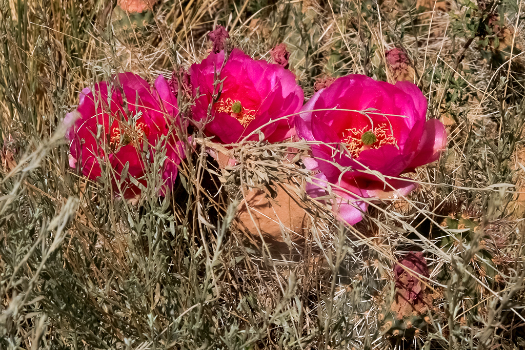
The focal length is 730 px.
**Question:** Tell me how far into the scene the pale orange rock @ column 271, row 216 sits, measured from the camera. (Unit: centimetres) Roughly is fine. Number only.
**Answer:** 41

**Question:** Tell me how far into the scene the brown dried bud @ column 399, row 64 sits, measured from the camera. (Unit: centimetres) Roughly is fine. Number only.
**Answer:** 48

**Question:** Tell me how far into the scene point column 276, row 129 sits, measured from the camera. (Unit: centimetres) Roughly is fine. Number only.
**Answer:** 40

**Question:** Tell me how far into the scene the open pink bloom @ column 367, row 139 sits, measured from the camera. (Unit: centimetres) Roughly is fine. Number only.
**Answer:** 38

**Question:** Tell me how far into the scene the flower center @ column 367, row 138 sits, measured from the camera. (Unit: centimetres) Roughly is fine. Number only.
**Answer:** 38

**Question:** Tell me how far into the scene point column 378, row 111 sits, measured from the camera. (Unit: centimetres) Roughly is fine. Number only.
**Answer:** 39

